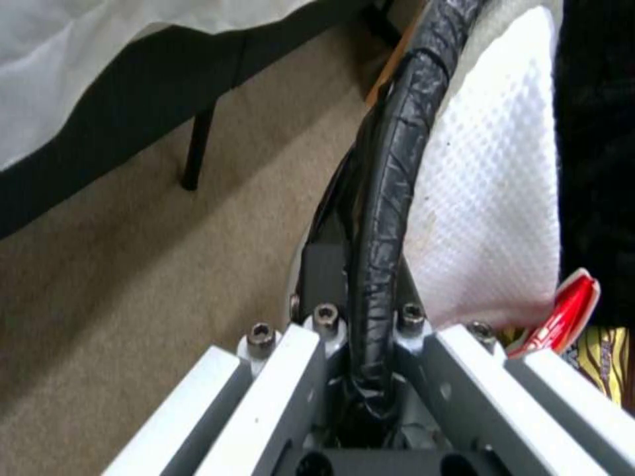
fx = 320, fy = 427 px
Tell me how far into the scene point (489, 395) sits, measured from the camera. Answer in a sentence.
Looking through the camera, point (489, 395) is about 6.4 cm away.
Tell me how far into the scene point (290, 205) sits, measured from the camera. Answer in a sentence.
Looking through the camera, point (290, 205) is about 66.7 cm away.
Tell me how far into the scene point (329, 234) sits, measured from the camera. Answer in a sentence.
Looking through the camera, point (329, 234) is about 11.8 cm away.
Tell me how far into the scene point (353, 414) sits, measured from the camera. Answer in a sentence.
Looking through the camera, point (353, 414) is about 8.6 cm away.
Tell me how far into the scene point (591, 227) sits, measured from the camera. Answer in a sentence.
Looking through the camera, point (591, 227) is about 18.4 cm away.
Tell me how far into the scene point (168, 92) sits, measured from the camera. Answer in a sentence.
Looking through the camera, point (168, 92) is about 31.6 cm away.
